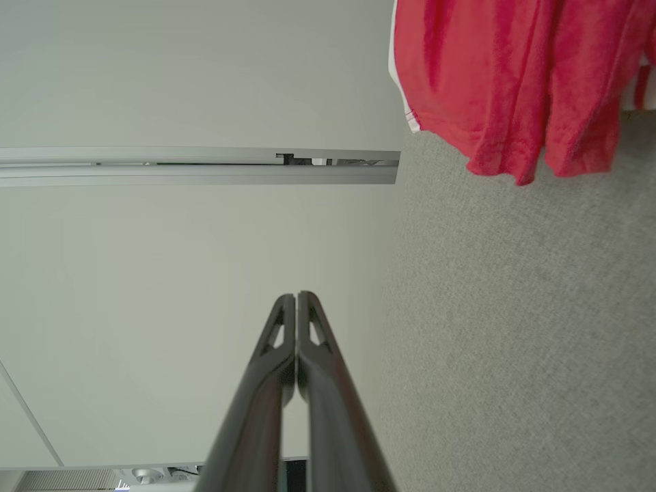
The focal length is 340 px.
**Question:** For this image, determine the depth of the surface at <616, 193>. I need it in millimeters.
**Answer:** Approx. 148 millimeters

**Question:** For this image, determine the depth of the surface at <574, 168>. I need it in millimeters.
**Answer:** Approx. 135 millimeters

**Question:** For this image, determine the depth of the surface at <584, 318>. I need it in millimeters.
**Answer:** Approx. 162 millimeters

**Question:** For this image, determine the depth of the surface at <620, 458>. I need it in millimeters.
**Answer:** Approx. 139 millimeters

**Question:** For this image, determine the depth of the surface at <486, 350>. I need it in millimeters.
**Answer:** Approx. 239 millimeters

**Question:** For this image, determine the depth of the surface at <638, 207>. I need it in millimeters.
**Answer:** Approx. 139 millimeters

